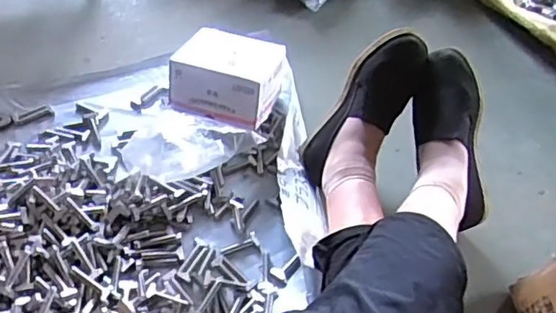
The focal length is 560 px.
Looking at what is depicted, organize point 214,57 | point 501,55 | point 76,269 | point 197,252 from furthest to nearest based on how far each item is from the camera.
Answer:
point 501,55
point 214,57
point 197,252
point 76,269

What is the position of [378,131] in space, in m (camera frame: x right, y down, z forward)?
(0.135, -0.034, 0.771)

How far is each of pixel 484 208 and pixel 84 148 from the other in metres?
0.574

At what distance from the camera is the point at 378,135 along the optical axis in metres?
0.771

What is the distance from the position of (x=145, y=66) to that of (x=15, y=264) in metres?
0.419

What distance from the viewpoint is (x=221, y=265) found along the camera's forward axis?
733 millimetres

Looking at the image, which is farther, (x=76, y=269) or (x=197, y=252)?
(x=197, y=252)

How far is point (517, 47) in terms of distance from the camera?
3.493 feet

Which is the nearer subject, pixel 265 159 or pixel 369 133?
pixel 369 133

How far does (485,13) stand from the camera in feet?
3.725

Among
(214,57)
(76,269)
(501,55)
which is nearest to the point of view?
(76,269)

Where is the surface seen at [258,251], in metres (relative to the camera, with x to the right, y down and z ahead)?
(-0.026, 0.126, 0.758)

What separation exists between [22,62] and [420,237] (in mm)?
719

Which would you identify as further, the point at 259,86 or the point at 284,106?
the point at 284,106

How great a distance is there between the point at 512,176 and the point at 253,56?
0.447 meters

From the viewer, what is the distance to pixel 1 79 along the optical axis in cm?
90.4

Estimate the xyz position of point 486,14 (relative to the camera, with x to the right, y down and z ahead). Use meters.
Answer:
(0.412, -0.282, 1.134)

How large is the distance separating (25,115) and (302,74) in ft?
1.586

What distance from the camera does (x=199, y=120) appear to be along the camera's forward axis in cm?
75.8

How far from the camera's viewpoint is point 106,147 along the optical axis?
83.5cm

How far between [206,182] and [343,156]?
0.627ft

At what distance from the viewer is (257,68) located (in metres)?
0.846

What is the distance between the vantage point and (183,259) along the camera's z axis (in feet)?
2.395
